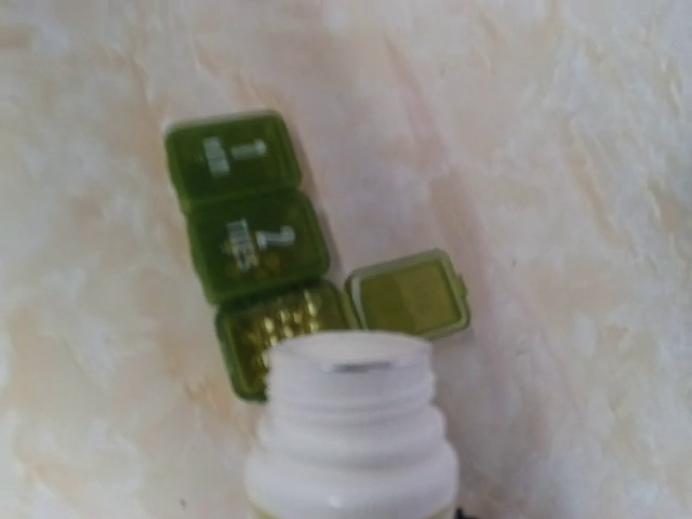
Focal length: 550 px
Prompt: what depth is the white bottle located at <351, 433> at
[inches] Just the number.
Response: 2.7

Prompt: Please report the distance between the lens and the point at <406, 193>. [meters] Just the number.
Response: 0.216

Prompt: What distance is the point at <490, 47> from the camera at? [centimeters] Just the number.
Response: 25.7

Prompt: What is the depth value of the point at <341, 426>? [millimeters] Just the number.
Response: 69

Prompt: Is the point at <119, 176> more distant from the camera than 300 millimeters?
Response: no

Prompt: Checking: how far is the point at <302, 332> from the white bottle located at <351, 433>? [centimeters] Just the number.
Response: 9.6

